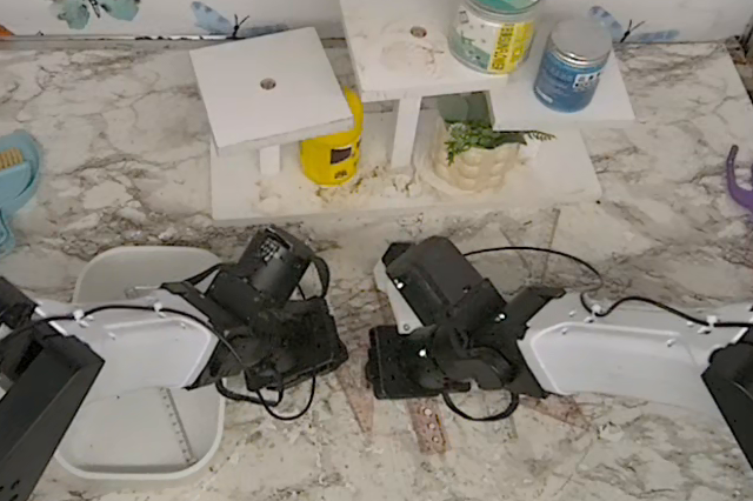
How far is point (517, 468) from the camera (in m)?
0.874
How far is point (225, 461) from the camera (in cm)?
87.5
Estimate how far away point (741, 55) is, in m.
1.252
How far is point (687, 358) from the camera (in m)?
0.528
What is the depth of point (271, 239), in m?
0.760
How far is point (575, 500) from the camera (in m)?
0.854
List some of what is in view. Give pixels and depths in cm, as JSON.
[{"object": "clear triangle ruler", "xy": [533, 242], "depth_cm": 104.1}, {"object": "blue lidded jar", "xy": [575, 51], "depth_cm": 89.4}, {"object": "yellow can", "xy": [331, 160], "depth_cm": 102.1}, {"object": "sunflower seed jar", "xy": [494, 34], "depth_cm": 84.5}, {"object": "cream bubble plant pot", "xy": [477, 158], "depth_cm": 100.2}, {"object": "white tiered display stand", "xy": [390, 124], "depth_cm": 103.0}]
